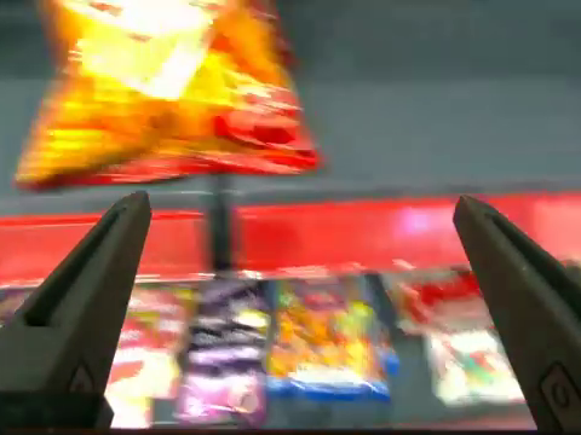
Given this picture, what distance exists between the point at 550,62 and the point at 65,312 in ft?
1.205

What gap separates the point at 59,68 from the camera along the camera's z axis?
11.70 inches

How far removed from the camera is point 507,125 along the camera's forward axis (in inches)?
10.07

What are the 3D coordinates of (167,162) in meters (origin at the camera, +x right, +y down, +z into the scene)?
(-0.063, -0.028, 0.204)

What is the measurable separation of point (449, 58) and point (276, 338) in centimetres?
38.1

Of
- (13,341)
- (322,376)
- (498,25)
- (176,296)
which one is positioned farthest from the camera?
(176,296)

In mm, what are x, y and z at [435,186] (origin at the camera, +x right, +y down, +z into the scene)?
(75, -16, 212)

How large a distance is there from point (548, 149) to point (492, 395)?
397 millimetres

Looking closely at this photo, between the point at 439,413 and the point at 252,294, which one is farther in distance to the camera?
the point at 252,294

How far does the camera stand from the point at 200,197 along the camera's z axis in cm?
20.5

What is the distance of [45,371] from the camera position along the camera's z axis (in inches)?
2.56

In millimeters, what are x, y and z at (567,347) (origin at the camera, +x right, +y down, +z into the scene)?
(54, 26, 80)

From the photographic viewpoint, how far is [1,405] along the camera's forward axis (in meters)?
0.059

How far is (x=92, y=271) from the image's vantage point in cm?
8.9

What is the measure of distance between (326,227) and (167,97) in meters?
0.098

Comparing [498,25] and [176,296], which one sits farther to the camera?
[176,296]

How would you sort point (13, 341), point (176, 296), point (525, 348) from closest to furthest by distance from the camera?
point (13, 341) < point (525, 348) < point (176, 296)

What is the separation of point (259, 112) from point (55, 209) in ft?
0.374

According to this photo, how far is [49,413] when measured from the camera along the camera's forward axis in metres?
0.060

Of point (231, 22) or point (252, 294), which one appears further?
point (252, 294)

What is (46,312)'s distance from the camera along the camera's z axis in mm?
78

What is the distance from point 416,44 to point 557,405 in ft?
1.022

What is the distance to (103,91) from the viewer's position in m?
0.178
